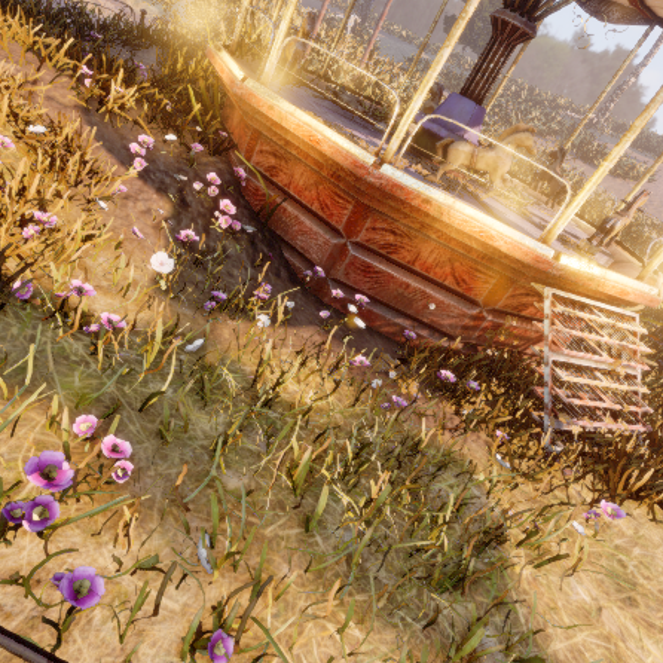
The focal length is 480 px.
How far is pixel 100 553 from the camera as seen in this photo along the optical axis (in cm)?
211

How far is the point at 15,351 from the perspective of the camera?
108 inches

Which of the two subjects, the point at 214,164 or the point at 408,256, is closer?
the point at 408,256

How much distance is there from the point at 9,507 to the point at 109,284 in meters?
2.49

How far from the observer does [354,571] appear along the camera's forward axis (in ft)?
8.50

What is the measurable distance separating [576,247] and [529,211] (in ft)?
4.79

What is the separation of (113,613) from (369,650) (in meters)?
1.24

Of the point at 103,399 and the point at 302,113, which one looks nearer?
the point at 103,399

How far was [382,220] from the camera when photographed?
5438mm

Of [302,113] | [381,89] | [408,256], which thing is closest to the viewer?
[302,113]

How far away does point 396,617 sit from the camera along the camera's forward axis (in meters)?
2.59

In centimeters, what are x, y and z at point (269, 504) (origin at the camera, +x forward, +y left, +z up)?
(284, 38, -105)

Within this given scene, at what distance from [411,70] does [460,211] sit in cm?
751

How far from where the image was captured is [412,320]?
6061 mm

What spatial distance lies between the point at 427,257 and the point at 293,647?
4299 mm

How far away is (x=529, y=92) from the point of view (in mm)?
42848

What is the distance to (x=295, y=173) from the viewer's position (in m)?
5.79

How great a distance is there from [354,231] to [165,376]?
3.03m

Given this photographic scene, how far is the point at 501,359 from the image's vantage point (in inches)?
243

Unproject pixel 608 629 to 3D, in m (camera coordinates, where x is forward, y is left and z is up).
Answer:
(3.39, -1.87, -2.03)

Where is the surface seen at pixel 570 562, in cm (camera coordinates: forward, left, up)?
(388, -185, -181)

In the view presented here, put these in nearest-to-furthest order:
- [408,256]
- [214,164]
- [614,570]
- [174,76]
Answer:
1. [614,570]
2. [408,256]
3. [214,164]
4. [174,76]

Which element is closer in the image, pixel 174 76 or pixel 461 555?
pixel 461 555
